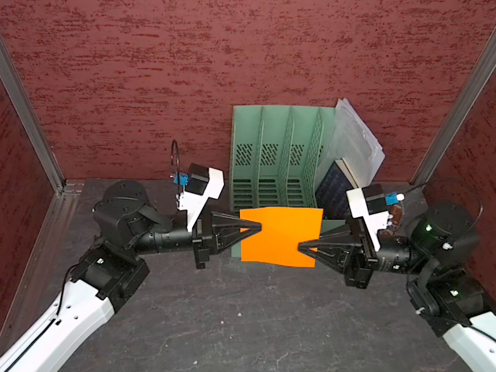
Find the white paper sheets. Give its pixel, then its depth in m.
(348, 139), 1.008 m
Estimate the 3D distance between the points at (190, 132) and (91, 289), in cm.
72.7
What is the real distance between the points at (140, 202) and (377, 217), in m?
0.317
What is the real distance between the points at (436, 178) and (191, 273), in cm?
81.9
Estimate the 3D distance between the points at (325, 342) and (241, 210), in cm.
52.2
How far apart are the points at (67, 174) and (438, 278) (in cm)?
111.7
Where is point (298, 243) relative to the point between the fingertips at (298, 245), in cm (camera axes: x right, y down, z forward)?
0.0, -0.3, -0.1
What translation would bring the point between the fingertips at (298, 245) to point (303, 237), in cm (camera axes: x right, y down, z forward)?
0.5, -1.2, -0.8
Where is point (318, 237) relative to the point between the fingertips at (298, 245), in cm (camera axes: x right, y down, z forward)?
2.6, -1.3, -1.2
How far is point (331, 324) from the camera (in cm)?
92.9
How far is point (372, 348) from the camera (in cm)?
89.3
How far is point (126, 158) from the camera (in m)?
1.193
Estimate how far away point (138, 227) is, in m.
0.503
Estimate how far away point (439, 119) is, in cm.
108.5
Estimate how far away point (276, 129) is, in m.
1.113
